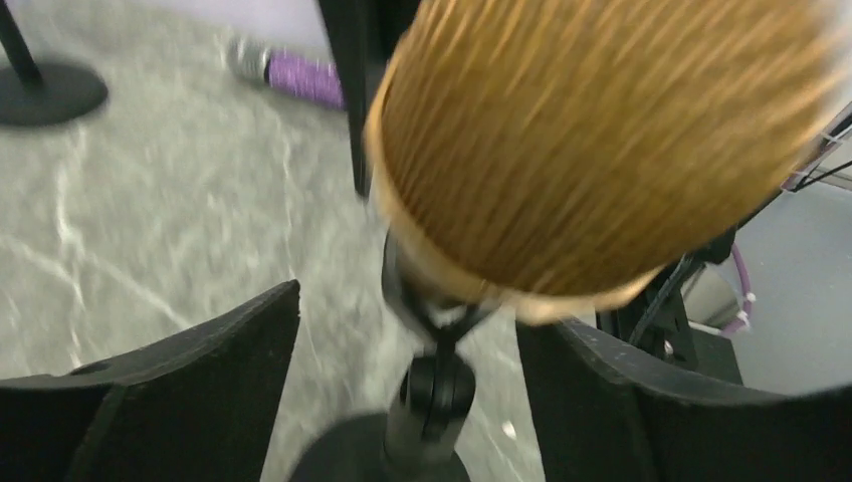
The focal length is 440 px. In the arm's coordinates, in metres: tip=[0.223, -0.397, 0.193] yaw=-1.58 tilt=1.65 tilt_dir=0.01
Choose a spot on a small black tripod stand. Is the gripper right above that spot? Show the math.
Small black tripod stand: at (418, 432)
Going straight down, the gripper lands at: (371, 449)
Gap right in the picture ≈ 0.006 m
Gap up in the picture ≈ -0.044 m, after correcting for the viewing angle (in raw pixels, the point is above the landing spot)
Picture right, in the arm's axes = (cos(yaw), sin(yaw)) = (cos(-1.58), sin(-1.58)) = (-0.009, -1.000)
Picture up, in the arm's axes = (-sin(yaw), cos(yaw)) = (1.000, -0.009)
Move = gap right × picture right + gap up × picture up = 0.006 × (-0.009, -1.000) + (-0.044) × (1.000, -0.009) = (-0.044, -0.006) m
Goal = tip + move = (0.223, -0.397) + (-0.044, -0.006) = (0.179, -0.403) m
Length of the move = √((-0.044)² + (-0.006)²) = 0.044 m
Lined up (within 0.02 m)? 0.044 ≥ 0.02, so no
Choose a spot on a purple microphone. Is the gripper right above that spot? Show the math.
Purple microphone: at (296, 75)
Going straight down, the gripper lands at: (371, 449)
Gap right in the picture ≈ -0.122 m
Gap up in the picture ≈ 0.372 m
Picture right, in the arm's axes = (cos(yaw), sin(yaw)) = (cos(-1.58), sin(-1.58)) = (-0.009, -1.000)
Picture up, in the arm's axes = (-sin(yaw), cos(yaw)) = (1.000, -0.009)
Move = gap right × picture right + gap up × picture up = -0.122 × (-0.009, -1.000) + 0.372 × (1.000, -0.009) = (0.373, 0.119) m
Goal = tip + move = (0.223, -0.397) + (0.373, 0.119) = (0.596, -0.278) m
Length of the move = √(0.373² + 0.119²) = 0.392 m
Lined up (within 0.02 m)? 0.392 ≥ 0.02, so no
